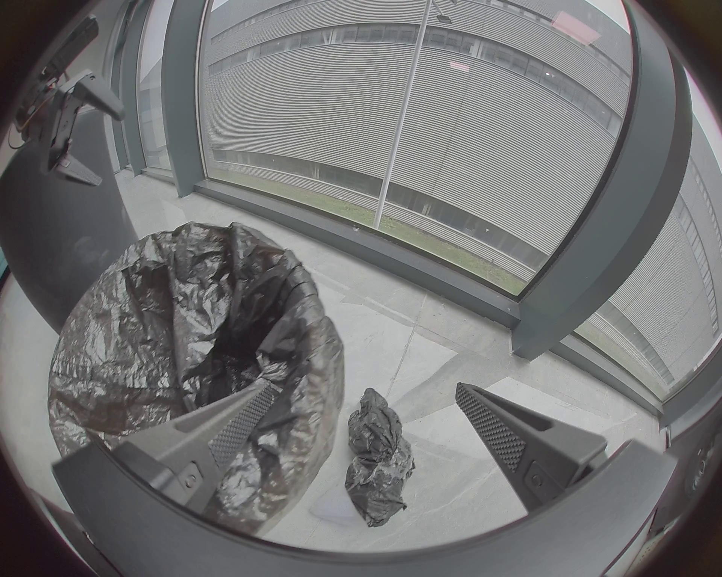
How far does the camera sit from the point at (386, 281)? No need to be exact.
0.48 m
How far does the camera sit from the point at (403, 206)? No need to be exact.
0.48 m
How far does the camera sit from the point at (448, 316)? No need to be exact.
0.44 m
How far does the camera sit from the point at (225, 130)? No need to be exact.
0.53 m
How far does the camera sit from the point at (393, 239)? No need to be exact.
0.53 m
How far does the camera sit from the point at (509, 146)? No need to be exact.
0.28 m
